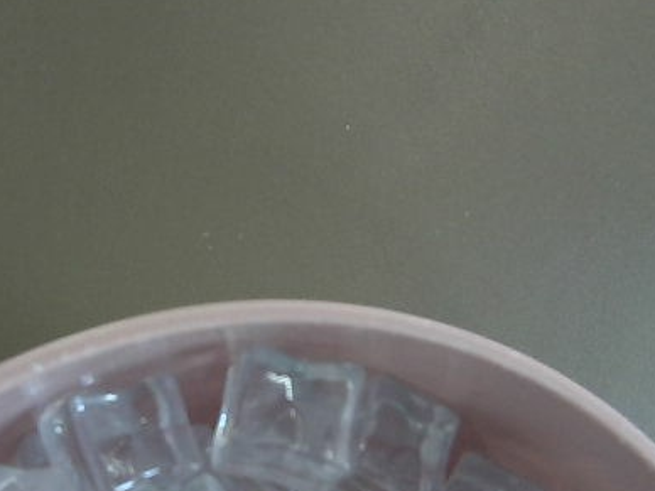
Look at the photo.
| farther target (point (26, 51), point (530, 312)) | point (530, 312) |
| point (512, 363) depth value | 13.5 centimeters |
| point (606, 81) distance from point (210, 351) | 17.9 centimeters |
